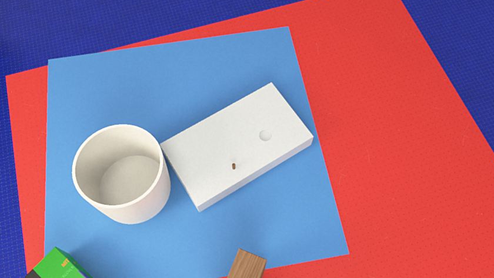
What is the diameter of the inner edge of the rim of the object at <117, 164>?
12 centimeters

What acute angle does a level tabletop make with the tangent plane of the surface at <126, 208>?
90°

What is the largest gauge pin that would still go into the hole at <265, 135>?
2 centimeters

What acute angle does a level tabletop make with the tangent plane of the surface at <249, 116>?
0°

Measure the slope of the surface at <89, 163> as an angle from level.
88°

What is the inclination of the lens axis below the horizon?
65°

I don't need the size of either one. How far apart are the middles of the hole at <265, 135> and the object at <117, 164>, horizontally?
22 centimeters

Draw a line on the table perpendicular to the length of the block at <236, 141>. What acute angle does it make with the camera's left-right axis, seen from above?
57°

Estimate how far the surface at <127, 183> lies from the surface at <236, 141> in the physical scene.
18 centimeters

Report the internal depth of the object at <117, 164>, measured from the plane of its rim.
9 centimeters

